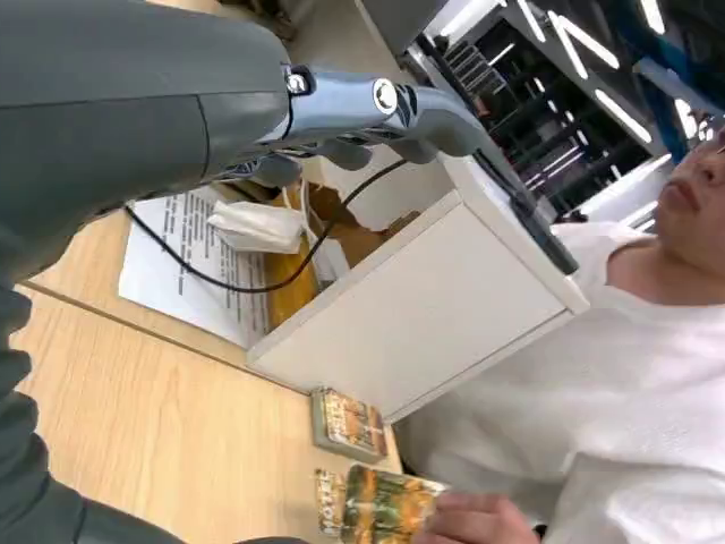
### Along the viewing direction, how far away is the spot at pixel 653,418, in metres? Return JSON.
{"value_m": 0.495}

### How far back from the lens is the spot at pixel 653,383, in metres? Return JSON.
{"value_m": 0.511}

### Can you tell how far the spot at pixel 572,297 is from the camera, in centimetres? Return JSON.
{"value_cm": 42.7}

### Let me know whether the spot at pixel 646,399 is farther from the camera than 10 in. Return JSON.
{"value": true}

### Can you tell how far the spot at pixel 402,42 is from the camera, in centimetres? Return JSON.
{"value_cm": 47.2}

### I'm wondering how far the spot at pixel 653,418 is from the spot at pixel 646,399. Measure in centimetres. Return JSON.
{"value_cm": 2.0}

